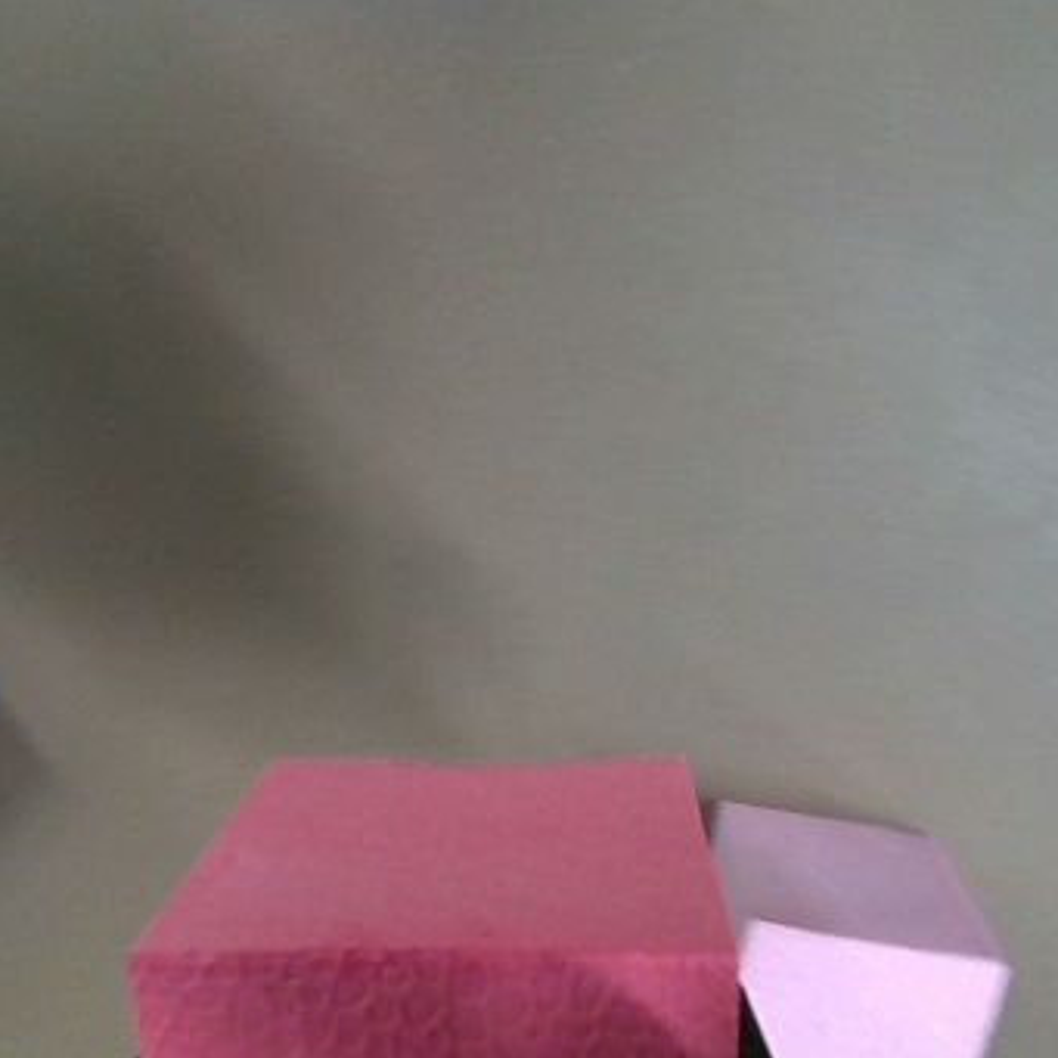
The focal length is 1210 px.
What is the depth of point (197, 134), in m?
0.294
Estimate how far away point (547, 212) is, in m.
0.293
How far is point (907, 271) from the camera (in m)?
0.292
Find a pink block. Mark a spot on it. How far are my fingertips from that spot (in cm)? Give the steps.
Where the fingertips would meet: at (464, 1031), depth ≈ 16.4 cm
Pink block: at (435, 991), depth ≈ 11.1 cm
Ahead = object depth − fingertip depth = 11.1 − 16.4 = -5.3 cm
Right of the fingertips ≈ 0.1 cm
Down from the fingertips ≈ -2.3 cm
Straight-line distance = √(ahead² + right² + down²) = √((-5.3)² + 0.1² + (-2.3)²) = 5.8 cm
